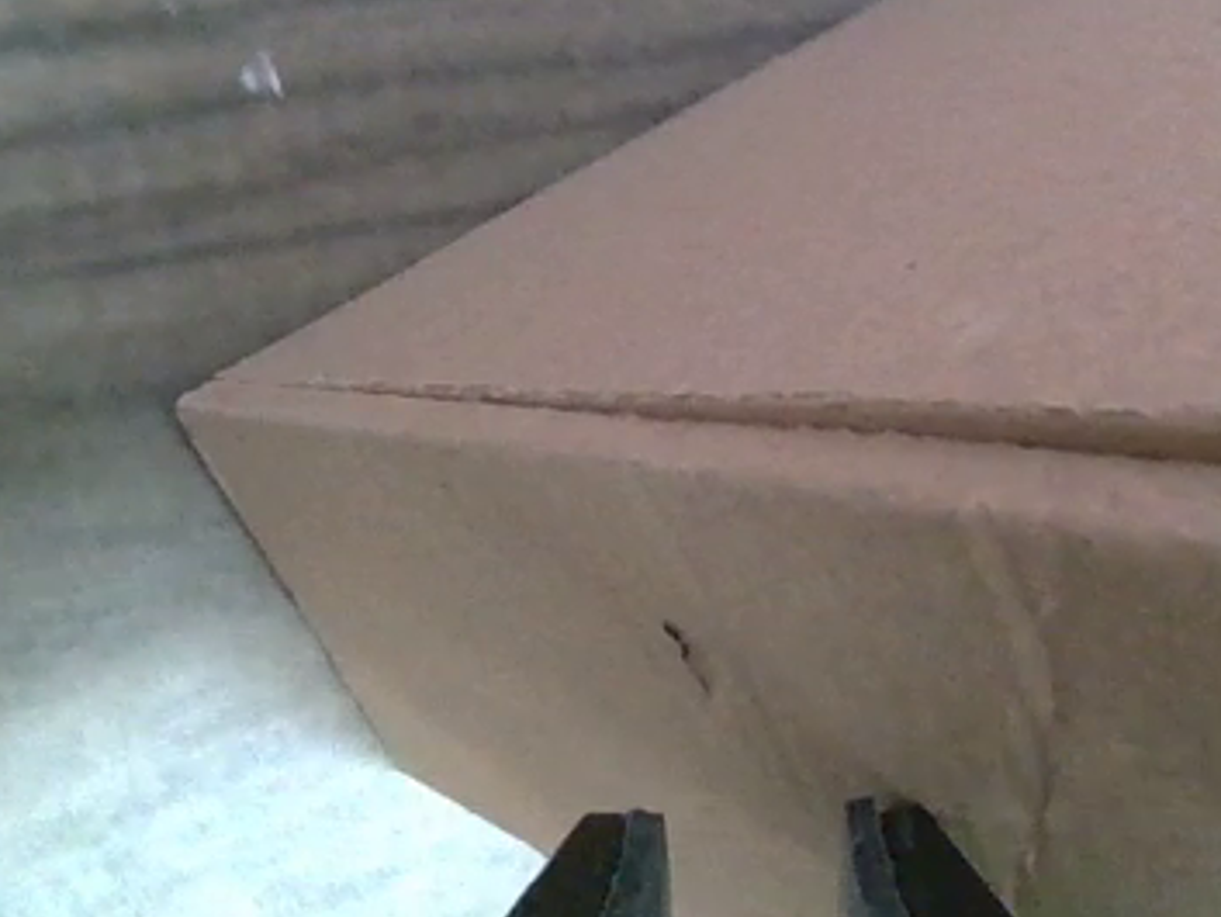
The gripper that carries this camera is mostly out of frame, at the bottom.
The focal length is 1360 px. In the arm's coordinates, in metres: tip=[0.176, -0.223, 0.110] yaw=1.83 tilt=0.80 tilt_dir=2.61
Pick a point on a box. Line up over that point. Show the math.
Box: at (1201, 410)
Spot straight below the gripper: (301, 725)
Offset right in the image ≈ -0.004 m
Offset up in the image ≈ 0.030 m
Image right, in the arm's axes = (cos(yaw), sin(yaw)) = (cos(1.83), sin(1.83)) = (-0.256, 0.967)
Image up, in the arm's axes = (-sin(yaw), cos(yaw)) = (-0.967, -0.256)
Move = offset right × image right + offset up × image up = -0.004 × (-0.256, 0.967) + 0.030 × (-0.967, -0.256) = (-0.028, -0.012) m
New position = tip + move = (0.176, -0.223) + (-0.028, -0.012) = (0.148, -0.235) m
Length of the move = √((-0.028)² + (-0.012)²) = 0.030 m
Lined up before the move (within 0.02 m)? 0.030 ≥ 0.02, so no
